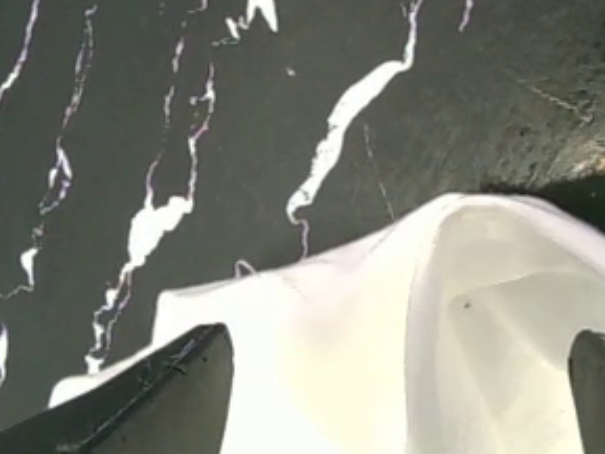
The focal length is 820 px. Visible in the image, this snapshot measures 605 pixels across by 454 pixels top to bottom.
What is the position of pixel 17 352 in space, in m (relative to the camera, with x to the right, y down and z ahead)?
(-0.089, 0.040, 0.271)

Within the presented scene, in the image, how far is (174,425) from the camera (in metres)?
0.116

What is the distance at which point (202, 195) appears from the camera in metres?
0.222

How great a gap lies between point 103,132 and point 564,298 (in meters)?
0.140

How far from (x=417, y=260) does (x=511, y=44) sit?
0.165 ft

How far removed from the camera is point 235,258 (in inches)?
8.59

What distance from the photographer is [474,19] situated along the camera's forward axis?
17.5 cm

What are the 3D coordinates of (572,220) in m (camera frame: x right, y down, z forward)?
(0.056, -0.001, 0.165)

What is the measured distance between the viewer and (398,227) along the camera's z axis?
7.40 inches

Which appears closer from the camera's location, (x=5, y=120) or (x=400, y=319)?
(x=400, y=319)

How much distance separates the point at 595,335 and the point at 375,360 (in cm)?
5.6

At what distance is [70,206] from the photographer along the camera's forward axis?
0.251 m

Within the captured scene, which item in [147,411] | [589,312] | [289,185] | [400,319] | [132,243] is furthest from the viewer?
[132,243]

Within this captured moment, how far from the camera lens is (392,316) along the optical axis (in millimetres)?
180

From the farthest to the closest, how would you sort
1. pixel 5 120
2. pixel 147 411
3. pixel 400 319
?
pixel 5 120
pixel 400 319
pixel 147 411

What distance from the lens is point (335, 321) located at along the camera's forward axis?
0.620 feet

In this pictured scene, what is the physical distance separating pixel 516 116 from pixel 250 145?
7.1cm

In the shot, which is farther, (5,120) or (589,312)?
(5,120)

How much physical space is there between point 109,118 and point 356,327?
9.9 centimetres

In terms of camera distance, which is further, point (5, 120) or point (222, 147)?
point (5, 120)

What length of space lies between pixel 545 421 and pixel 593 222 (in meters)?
0.043

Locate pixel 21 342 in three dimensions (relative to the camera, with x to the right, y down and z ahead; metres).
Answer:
(-0.087, 0.036, 0.269)

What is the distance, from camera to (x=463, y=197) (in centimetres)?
17.7
